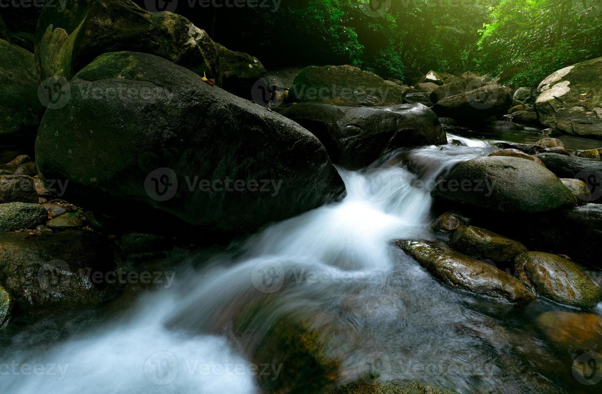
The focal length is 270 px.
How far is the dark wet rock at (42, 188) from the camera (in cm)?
364.1
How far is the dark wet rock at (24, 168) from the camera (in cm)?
405.5
